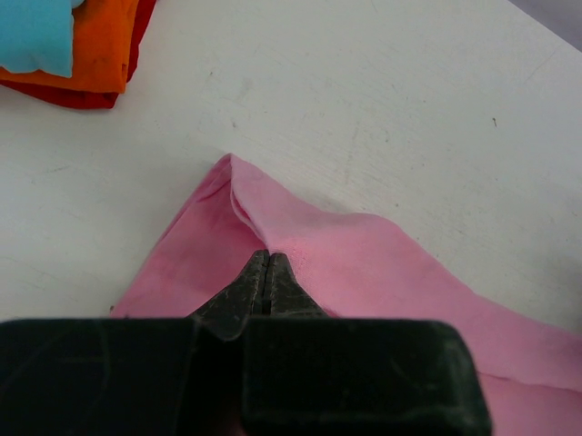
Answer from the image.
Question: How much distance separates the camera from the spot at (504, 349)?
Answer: 0.323m

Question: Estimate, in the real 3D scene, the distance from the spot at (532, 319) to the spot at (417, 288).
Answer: 0.134m

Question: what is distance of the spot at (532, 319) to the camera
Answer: 0.345m

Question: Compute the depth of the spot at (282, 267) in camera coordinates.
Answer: 0.124m

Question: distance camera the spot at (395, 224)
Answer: 0.319m

